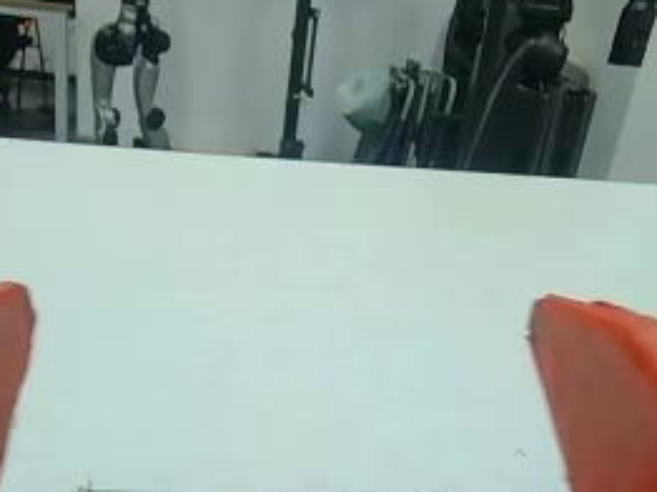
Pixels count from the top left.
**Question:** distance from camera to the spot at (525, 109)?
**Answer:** 1.60 metres.

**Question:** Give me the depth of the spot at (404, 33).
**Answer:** 2.32 metres.

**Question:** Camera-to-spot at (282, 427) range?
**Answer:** 0.25 metres.

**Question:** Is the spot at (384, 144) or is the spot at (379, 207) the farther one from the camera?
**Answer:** The spot at (384, 144).

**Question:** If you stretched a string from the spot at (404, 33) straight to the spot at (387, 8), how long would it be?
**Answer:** 0.08 metres.

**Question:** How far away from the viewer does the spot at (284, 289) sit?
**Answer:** 0.37 metres.

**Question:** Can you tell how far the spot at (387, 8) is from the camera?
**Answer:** 2.30 metres.

